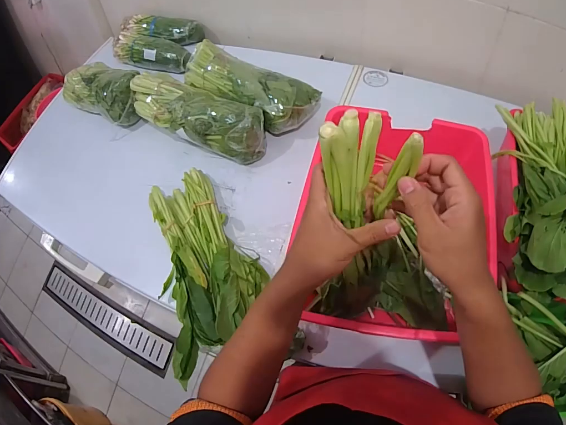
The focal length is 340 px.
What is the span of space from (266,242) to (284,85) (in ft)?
1.231

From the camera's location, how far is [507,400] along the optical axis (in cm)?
30.5

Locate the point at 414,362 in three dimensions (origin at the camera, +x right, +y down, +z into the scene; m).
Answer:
(0.233, 0.293, 0.572)

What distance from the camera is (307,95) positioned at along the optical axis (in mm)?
794

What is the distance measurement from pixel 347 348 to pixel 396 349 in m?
0.093

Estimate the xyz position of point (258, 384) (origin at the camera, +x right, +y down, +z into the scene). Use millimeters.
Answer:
(-38, 215, 392)

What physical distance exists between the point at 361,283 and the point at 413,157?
0.234m

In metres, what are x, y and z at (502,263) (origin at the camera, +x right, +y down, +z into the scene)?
(0.422, 0.114, 0.568)

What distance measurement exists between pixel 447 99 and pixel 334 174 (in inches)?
29.62

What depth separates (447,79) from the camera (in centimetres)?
93.1

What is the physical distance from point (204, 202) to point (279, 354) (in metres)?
0.449

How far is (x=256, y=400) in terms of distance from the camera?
1.312ft

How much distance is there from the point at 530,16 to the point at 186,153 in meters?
1.038

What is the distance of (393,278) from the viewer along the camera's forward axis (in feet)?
1.919

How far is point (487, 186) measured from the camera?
556 mm

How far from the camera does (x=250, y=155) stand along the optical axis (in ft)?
2.633

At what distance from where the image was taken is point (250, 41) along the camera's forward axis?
1.146 meters

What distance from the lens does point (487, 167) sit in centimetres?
57.1
